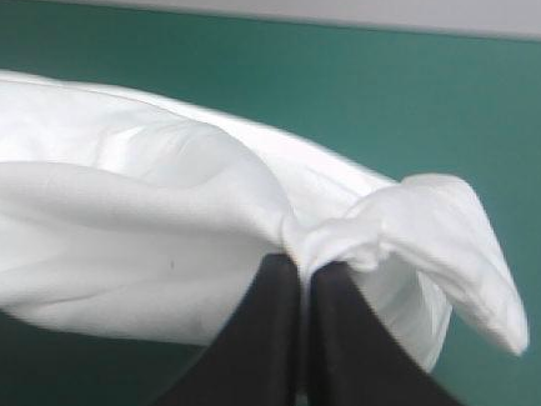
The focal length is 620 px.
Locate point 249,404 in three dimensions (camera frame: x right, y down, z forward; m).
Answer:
(-0.002, 0.023, 0.073)

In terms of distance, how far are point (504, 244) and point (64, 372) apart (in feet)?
0.989

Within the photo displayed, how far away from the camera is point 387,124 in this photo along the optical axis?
18.20 inches

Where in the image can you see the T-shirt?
(85,229)

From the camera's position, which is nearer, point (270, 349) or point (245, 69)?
point (270, 349)

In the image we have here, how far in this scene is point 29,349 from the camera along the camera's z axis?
1.424 ft

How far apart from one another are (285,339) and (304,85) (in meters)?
0.412

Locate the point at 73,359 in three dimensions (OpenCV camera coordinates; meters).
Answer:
(-0.129, 0.101, 0.427)

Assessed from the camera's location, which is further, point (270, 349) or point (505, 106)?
point (505, 106)

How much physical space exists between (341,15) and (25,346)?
0.342 meters

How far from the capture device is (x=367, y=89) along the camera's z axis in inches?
18.77

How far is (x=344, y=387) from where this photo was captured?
0.253 feet

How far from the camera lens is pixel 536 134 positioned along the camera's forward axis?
44.2cm

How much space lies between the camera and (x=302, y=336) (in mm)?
112

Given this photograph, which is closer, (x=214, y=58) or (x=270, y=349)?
(x=270, y=349)

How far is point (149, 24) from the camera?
1.738 feet

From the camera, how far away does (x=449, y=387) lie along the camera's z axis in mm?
387

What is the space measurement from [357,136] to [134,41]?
213mm
